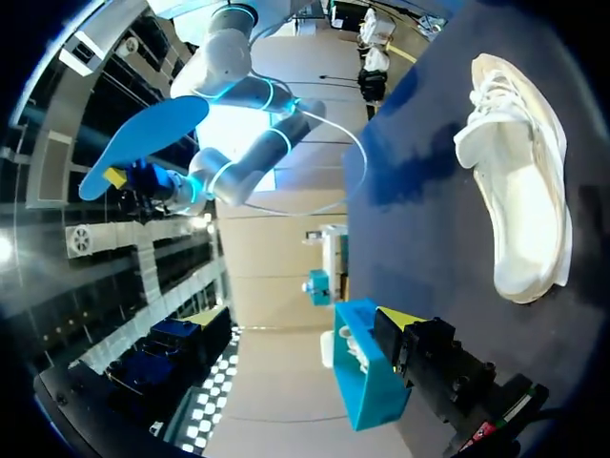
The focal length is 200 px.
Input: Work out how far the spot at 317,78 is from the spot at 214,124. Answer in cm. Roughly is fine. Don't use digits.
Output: one hundred forty-two centimetres
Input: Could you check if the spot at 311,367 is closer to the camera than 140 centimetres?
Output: no
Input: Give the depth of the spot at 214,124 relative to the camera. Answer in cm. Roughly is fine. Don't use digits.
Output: one hundred thirty-eight centimetres
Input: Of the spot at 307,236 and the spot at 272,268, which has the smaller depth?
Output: the spot at 307,236
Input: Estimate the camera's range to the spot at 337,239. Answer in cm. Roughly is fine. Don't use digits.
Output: two hundred centimetres
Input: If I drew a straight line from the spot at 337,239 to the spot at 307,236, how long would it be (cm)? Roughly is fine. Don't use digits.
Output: thirty-two centimetres
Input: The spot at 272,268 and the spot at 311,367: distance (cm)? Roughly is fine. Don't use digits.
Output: one hundred thirty-four centimetres
